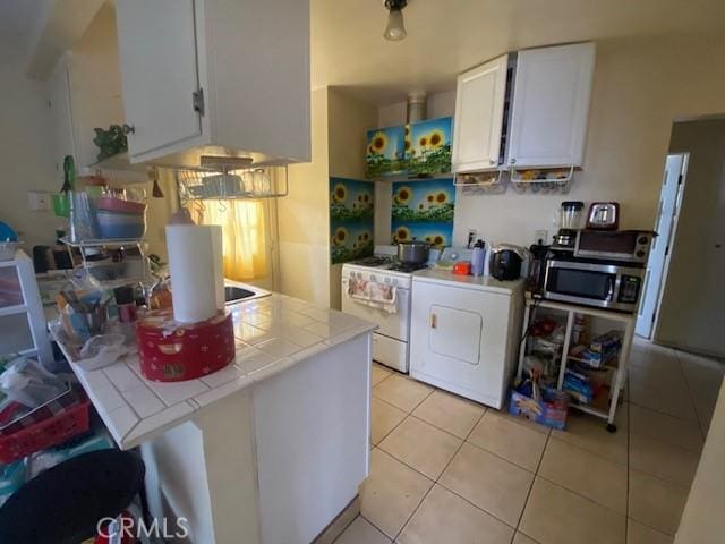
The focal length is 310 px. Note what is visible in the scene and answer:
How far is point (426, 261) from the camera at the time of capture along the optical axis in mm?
2840

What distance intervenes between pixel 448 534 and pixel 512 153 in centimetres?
219

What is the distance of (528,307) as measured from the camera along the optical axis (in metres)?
2.12

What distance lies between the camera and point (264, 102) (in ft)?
3.05

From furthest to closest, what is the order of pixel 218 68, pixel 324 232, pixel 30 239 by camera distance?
pixel 324 232 → pixel 30 239 → pixel 218 68

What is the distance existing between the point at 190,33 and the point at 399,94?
91.2 inches

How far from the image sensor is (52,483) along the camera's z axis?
933 mm

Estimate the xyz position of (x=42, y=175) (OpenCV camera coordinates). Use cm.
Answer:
(-191, -58, 184)

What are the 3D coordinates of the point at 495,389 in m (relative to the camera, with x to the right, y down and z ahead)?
(0.93, 0.82, 2.14)

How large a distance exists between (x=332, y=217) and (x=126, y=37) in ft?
6.16

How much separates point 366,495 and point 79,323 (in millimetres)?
1460

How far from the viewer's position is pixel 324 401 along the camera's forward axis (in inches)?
46.2

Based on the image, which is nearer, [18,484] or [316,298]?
[18,484]

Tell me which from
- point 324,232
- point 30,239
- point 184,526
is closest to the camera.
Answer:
point 184,526

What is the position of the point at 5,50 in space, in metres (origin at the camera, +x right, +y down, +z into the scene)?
(-1.93, -1.20, 1.66)

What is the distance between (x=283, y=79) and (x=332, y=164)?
178 cm

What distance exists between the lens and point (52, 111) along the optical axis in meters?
1.79

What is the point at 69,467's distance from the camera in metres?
0.98

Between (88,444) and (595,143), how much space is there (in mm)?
3218

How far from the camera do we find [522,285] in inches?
86.9

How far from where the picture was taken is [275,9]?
92 centimetres

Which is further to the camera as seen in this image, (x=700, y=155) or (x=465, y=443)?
(x=700, y=155)
